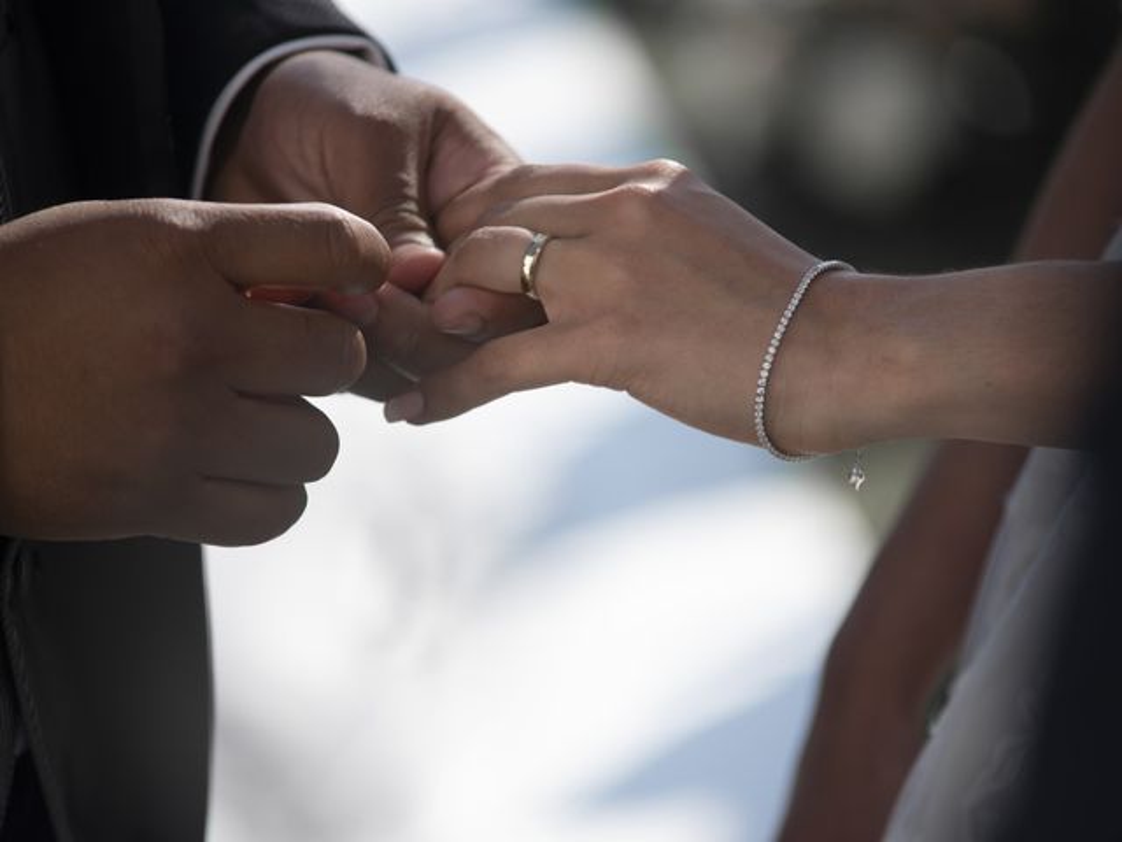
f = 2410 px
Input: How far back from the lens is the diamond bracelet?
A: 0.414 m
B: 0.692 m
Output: B: 0.692 m
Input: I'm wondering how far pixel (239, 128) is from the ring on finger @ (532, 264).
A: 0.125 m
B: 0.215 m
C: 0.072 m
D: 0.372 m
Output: A: 0.125 m
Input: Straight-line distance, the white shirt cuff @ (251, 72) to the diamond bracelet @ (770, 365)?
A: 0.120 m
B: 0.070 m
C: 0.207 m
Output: C: 0.207 m
